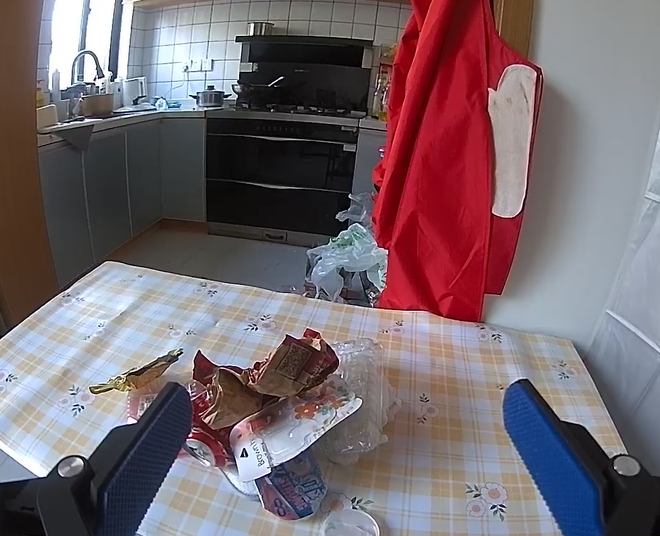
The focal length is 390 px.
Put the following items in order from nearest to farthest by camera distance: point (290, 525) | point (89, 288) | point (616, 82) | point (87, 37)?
1. point (290, 525)
2. point (616, 82)
3. point (89, 288)
4. point (87, 37)

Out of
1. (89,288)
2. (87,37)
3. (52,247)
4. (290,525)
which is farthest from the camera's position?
(87,37)

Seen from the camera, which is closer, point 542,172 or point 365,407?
point 365,407

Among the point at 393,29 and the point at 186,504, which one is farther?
the point at 393,29

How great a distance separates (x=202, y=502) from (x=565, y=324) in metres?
0.816

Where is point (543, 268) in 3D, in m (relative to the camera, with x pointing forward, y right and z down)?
(0.732, 0.451, 0.000)

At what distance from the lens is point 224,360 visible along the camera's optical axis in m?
0.645

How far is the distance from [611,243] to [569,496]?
0.827m

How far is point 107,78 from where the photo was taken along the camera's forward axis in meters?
2.224

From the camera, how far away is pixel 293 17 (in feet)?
7.409

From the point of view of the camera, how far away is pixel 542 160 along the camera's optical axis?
64.4 centimetres

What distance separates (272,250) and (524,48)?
1.845 metres

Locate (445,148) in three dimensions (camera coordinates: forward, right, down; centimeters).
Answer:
(66.5, 20.9, -22.1)

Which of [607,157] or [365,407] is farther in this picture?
[607,157]

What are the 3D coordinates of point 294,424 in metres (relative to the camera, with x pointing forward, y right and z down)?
(0.427, -0.043, 0.183)

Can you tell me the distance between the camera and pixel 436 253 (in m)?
0.750

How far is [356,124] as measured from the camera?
1.996 meters

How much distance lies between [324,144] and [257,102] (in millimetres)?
542

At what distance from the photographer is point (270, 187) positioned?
7.313 feet

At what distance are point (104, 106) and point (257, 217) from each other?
4.113 feet

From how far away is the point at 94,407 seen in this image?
49.8 centimetres

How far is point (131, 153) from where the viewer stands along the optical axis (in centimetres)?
189.4

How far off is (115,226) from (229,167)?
0.754m
